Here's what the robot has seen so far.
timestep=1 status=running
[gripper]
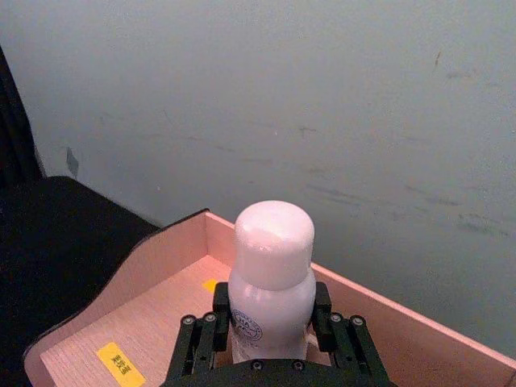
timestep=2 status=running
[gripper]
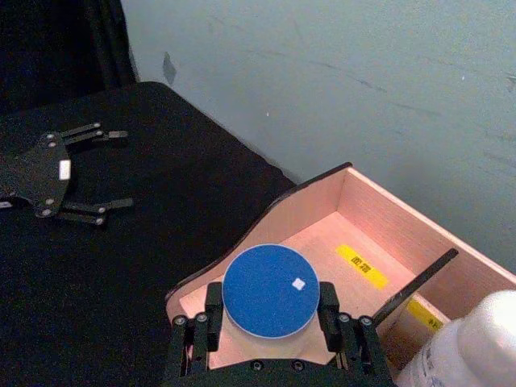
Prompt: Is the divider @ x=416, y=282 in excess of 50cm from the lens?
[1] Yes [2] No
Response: 2

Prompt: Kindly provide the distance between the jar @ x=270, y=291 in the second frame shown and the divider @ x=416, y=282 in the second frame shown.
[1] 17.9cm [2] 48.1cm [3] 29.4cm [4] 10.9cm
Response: 4

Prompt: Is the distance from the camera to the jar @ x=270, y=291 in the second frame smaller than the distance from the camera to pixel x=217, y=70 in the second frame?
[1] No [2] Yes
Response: 2

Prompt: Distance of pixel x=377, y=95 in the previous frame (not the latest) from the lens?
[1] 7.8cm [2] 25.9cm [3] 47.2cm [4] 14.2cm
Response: 2

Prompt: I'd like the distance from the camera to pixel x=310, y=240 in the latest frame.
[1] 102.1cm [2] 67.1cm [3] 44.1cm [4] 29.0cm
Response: 4

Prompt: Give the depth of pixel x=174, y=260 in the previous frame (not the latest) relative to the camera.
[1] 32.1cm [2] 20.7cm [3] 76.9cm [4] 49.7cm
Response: 1

